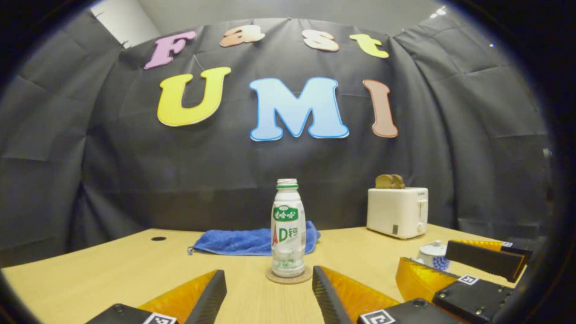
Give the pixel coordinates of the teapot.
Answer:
(434, 251)

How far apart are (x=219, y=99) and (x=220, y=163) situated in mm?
294

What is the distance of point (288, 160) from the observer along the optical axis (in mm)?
686

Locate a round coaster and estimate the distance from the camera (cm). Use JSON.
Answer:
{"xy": [288, 277], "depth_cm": 29.8}

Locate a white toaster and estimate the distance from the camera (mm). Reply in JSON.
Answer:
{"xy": [397, 211], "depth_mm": 504}

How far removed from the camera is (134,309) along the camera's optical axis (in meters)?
0.043

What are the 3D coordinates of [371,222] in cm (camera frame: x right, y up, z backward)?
(30.8, -23.6, -63.3)

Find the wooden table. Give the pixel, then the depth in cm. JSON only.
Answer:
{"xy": [119, 275], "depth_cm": 21.4}

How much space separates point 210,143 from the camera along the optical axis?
2.256ft

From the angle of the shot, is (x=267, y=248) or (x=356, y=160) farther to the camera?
(x=356, y=160)

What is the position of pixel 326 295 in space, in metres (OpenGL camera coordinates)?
(0.026, -0.089, -0.089)

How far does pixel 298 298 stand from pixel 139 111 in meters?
1.014

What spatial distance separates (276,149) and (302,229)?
414mm

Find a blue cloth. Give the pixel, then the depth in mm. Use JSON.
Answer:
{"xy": [246, 241], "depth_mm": 458}

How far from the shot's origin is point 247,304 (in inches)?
8.23

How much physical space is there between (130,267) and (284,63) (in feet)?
3.125

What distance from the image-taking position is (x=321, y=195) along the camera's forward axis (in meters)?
0.685

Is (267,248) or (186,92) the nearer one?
(267,248)

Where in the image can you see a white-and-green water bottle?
[288,226]

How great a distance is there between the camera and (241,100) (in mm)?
711

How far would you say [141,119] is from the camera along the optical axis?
0.700 meters

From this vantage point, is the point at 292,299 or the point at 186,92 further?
the point at 186,92

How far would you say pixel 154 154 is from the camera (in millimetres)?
682
